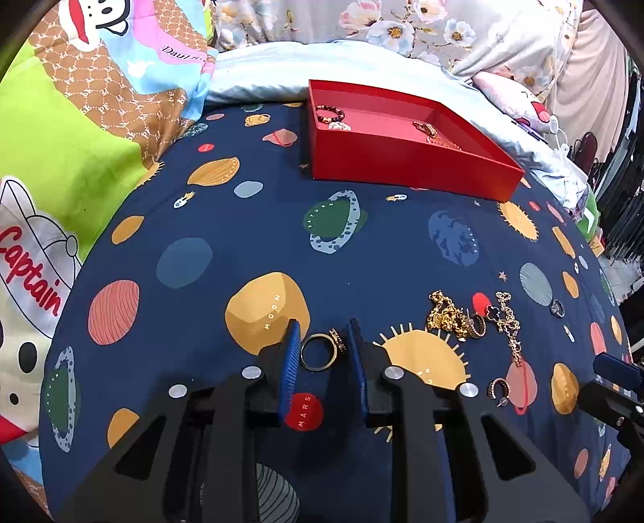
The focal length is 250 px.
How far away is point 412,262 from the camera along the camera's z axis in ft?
0.532

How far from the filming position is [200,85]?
11.44 inches

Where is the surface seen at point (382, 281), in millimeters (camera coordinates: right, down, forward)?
(37, 12, 151)

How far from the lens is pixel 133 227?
15.8cm

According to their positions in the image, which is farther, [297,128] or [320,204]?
[297,128]

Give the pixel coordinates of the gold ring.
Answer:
(320, 354)

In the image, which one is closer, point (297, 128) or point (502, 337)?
point (502, 337)

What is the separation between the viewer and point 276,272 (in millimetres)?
145

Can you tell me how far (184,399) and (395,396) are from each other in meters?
0.069

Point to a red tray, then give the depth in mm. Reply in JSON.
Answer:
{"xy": [411, 161], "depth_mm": 195}

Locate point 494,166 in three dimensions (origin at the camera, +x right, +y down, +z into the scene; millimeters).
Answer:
(177, -97, 195)

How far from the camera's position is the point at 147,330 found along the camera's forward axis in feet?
0.367

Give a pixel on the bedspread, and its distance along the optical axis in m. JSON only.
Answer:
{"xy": [250, 237], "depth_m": 0.161}

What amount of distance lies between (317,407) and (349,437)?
0.022 metres

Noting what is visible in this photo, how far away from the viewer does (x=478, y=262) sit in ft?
0.563

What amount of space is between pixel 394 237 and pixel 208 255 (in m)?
0.129

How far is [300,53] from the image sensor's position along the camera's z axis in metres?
0.645

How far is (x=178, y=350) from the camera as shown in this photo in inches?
4.29

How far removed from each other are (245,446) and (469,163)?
0.260 meters

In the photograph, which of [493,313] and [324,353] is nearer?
[324,353]
